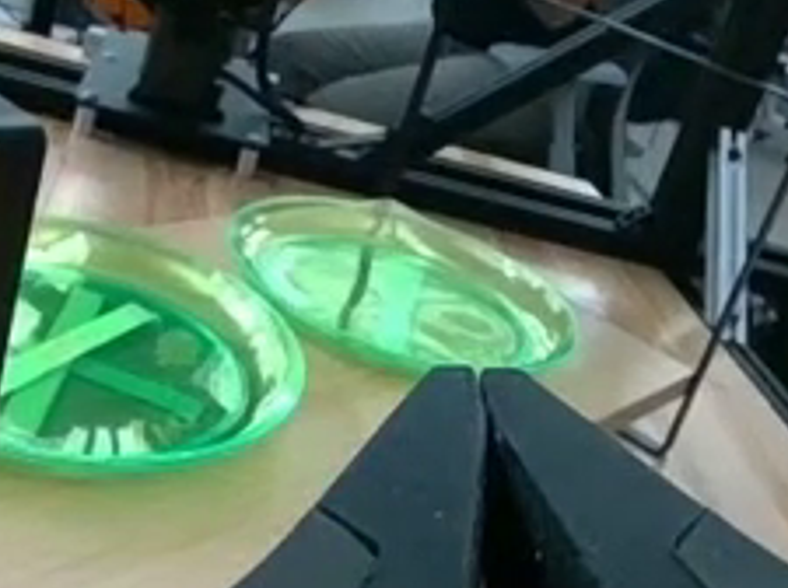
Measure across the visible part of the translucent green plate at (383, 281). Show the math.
Real size: about 15.9 cm
Edge pixels: (238, 218), (554, 361)
Size in pixels = sqrt((554 - 238)^2 + (361 - 218)^2) = 347 px
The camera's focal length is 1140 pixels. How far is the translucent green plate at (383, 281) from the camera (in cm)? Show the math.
Depth = focal length * real size / size in pixels = 1140 * 15.9 / 347 = 52.2 cm
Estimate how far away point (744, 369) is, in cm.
68.8
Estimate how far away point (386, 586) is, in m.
0.064
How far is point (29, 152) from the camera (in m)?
0.184
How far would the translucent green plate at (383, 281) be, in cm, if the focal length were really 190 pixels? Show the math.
Depth = focal length * real size / size in pixels = 190 * 15.9 / 347 = 8.7 cm
